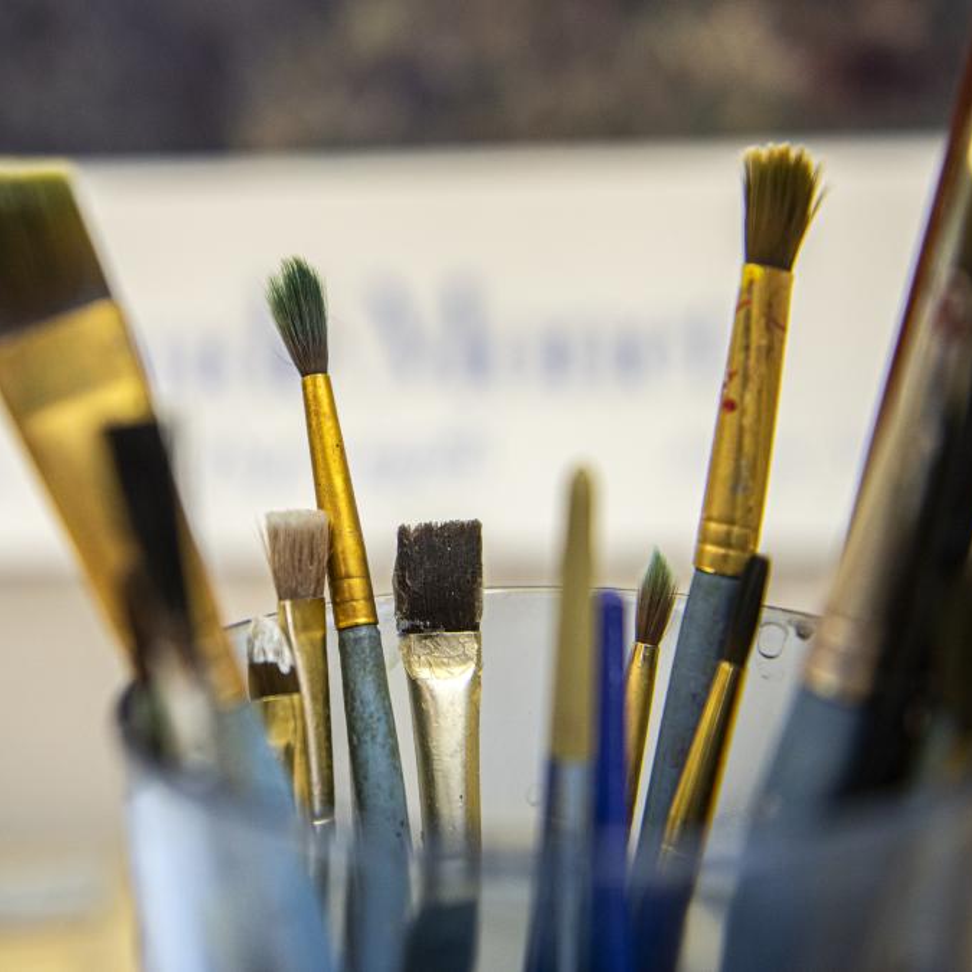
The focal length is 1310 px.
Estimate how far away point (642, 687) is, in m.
0.161
